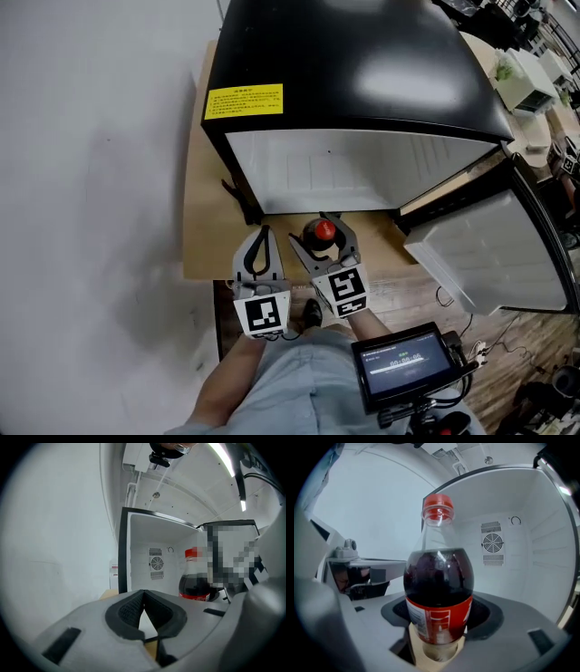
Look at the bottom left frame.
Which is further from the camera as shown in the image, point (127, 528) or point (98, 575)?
point (98, 575)

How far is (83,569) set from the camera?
0.462 m

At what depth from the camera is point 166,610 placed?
5.5 centimetres

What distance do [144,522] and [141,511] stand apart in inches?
1.65

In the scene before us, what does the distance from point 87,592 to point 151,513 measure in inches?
30.60

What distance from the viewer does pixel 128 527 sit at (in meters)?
0.181

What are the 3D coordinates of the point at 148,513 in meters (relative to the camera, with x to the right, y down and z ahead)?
(0.022, -0.154, 0.207)

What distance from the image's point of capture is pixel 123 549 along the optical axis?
167mm

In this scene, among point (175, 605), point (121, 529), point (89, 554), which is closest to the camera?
point (175, 605)

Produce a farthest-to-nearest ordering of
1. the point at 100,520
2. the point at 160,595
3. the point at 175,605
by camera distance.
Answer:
the point at 100,520
the point at 160,595
the point at 175,605

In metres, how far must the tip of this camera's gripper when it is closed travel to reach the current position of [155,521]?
0.228

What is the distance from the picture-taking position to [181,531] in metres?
0.299

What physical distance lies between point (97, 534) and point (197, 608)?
99.3cm

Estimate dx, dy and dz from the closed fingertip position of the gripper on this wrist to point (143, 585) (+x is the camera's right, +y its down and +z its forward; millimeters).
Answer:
(-4, 104, 260)

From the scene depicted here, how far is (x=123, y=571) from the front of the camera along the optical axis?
0.520ft

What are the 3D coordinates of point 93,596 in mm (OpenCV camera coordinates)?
(-537, 426, 576)

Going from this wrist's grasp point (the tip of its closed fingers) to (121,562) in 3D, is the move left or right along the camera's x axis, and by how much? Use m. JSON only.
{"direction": "left", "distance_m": 0.059}

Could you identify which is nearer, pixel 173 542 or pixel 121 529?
pixel 121 529

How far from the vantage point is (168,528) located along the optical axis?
0.273m

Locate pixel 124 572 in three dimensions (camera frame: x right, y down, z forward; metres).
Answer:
(-0.045, 0.037, 0.158)

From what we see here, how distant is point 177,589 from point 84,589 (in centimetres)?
75.3

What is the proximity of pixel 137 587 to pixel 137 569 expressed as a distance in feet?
0.334

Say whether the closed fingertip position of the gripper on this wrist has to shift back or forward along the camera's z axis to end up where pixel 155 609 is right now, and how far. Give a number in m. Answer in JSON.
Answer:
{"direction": "back", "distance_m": 0.037}

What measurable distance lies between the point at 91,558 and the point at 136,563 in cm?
57.0

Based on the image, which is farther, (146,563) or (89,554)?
(89,554)

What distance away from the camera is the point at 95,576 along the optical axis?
0.702m

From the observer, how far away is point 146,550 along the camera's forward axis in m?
0.404
